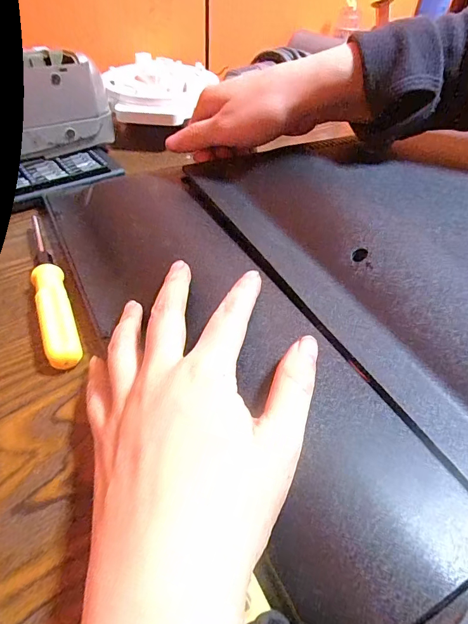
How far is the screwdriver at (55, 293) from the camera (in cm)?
25.8
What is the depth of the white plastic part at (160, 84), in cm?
46.4
